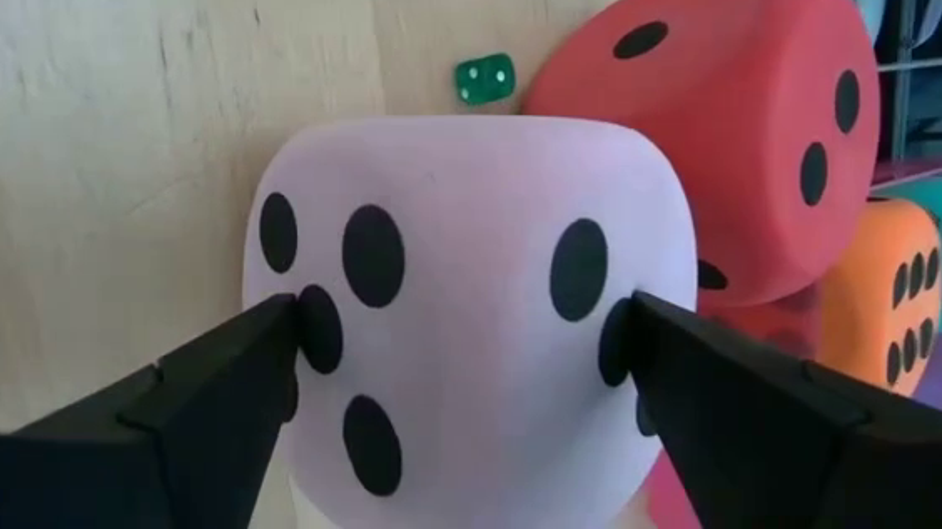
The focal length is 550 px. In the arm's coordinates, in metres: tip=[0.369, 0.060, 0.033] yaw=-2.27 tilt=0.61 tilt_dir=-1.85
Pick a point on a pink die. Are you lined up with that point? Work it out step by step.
Pink die: pixel (460, 234)
Going straight down, the gripper lands at: (467, 318)
Offset right in the image ≈ -0.015 m
Offset up in the image ≈ 0.020 m
Image right, in the arm's axes = (cos(yaw), sin(yaw)) = (cos(-2.27), sin(-2.27)) = (-0.644, -0.765)
Image up, in the arm's axes = (-sin(yaw), cos(yaw)) = (0.765, -0.644)
Move = offset right · image right + offset up · image up = -0.015 · (-0.644, -0.765) + 0.020 · (0.765, -0.644) = (0.025, -0.001) m
New position = tip + move = (0.369, 0.060) + (0.025, -0.001) = (0.394, 0.059) m
Distance to move = √(0.025² + (-0.001)²) = 0.025 m
Lined up (within 0.02 m)? 0.025 ≥ 0.02, so no
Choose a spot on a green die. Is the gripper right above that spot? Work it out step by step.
Green die: pixel (486, 79)
Going straight down, the gripper lands at: (467, 318)
Offset right in the image ≈ 0.045 m
Offset up in the image ≈ 0.056 m
Image right, in the arm's axes = (cos(yaw), sin(yaw)) = (cos(-2.27), sin(-2.27)) = (-0.644, -0.765)
Image up, in the arm's axes = (-sin(yaw), cos(yaw)) = (0.765, -0.644)
Move = offset right · image right + offset up · image up = 0.045 · (-0.644, -0.765) + 0.056 · (0.765, -0.644) = (0.014, -0.070) m
New position = tip + move = (0.369, 0.060) + (0.014, -0.070) = (0.383, -0.010) m
Distance to move = √(0.014² + (-0.070)²) = 0.071 m
Lined up (within 0.02 m)? 0.071 ≥ 0.02, so no
